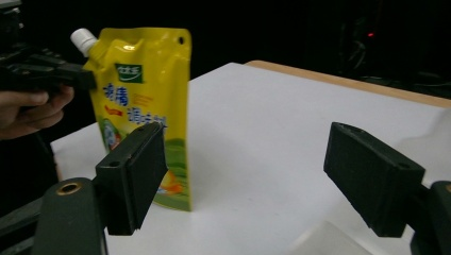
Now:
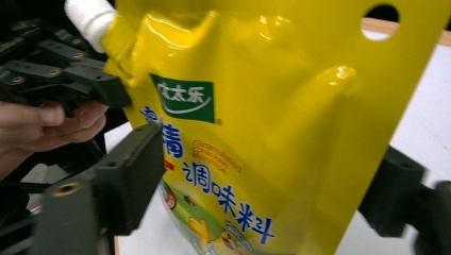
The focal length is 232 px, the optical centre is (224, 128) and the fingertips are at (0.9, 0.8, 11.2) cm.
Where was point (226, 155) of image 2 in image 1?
[148, 97]
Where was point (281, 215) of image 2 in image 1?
[169, 112]
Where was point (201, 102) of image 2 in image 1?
[137, 74]
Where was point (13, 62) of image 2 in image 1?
[16, 64]
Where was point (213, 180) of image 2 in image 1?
[142, 114]
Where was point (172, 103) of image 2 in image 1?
[124, 75]
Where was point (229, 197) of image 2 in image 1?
[148, 117]
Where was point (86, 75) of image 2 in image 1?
[72, 70]
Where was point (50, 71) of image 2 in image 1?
[47, 68]
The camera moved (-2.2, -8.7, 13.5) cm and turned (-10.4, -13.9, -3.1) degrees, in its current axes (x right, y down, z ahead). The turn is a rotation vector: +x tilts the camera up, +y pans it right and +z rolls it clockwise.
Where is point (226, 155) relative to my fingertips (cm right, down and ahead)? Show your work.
Same point in image 1: (148, 97)
Lens distortion: small
Corrected for the turn = (148, 97) rotated by (10.4, 13.9, 3.1) degrees = (208, 52)
Shift in y = 52 - 155 = -103 px
Pixels from centre = 52 - 128 = -76 px
Depth = (focal length × move down - pixels from centre × move ahead) / shift = (232 × (-8.7) - (-76) × 13.5) / (-103) = (-2018.4 - (-1026)) / (-103) = -992.4 / (-103) = 9.6 cm
Right of the camera = (x - centre x) × depth / focal length = (226 - 224) × 9.6 / 232 = 0.1 cm
Down from the camera = (y - centre y) × depth / focal length = (155 - 128) × 9.6 / 232 = 1.1 cm
Offset = (right, down, depth) - fingertips = (0.1, 1.1, 9.6) - (0.9, 0.8, 11.2) = (-0.8, 0.3, -1.6) cm
Would closing now pinch that exact spot? yes
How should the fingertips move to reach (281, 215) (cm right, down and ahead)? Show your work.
Same point in image 1: (169, 112)
Lens distortion: small
Corrected for the turn = (169, 112) rotated by (10.4, 13.9, 3.1) degrees = (228, 68)
Shift in y = 68 - 215 = -147 px
Pixels from centre = 68 - 128 = -60 px
Depth = (focal length × move down - pixels from centre × move ahead) / shift = (232 × (-8.7) - (-60) × 13.5) / (-147) = (-2018.4 - (-810)) / (-147) = -1208.4 / (-147) = 8.2 cm
Right of the camera = (x - centre x) × depth / focal length = (281 - 224) × 8.2 / 232 = 2.0 cm
Down from the camera = (y - centre y) × depth / focal length = (215 - 128) × 8.2 / 232 = 3.1 cm
Offset = (right, down, depth) - fingertips = (2.0, 3.1, 8.2) - (0.9, 0.8, 11.2) = (1.1, 2.3, -3.0) cm
Would closing now pinch that exact spot? maybe
